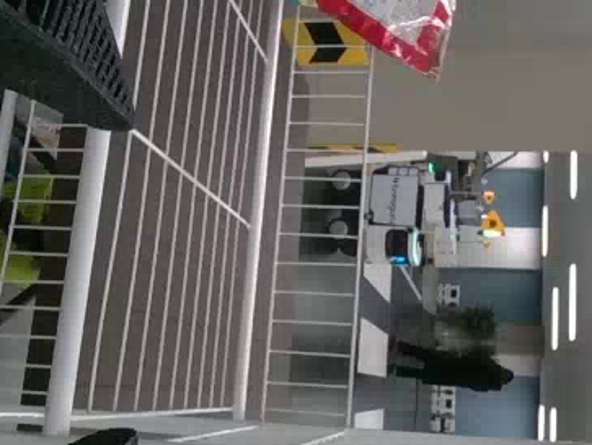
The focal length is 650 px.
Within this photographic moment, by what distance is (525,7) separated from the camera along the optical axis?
5.482 ft

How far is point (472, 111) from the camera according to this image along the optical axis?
208.5cm

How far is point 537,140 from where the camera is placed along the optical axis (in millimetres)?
2234

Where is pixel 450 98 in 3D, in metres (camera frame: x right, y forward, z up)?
(0.488, 2.015, 0.391)

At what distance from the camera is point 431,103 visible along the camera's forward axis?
205.9 cm

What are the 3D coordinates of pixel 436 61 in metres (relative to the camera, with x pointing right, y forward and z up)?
(0.131, 0.600, 0.150)

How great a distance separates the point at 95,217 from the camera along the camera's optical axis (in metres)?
0.36

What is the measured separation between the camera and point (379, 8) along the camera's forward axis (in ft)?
1.86

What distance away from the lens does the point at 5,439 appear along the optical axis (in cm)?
31.7

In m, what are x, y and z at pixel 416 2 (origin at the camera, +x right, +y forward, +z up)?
(0.108, 0.579, 0.196)

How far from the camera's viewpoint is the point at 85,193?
1.163 feet

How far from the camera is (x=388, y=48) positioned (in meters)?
0.59
